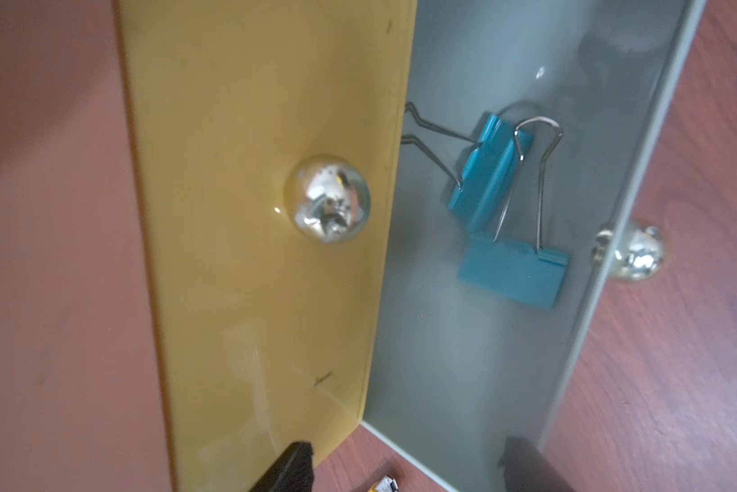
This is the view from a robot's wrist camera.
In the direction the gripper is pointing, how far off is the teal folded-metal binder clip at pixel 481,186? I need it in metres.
I'd say 0.131 m.
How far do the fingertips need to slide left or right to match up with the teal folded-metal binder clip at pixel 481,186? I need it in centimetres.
It's 4.4 cm right.
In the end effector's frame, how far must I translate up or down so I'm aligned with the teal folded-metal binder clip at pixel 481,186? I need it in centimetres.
Move 4.9 cm up.
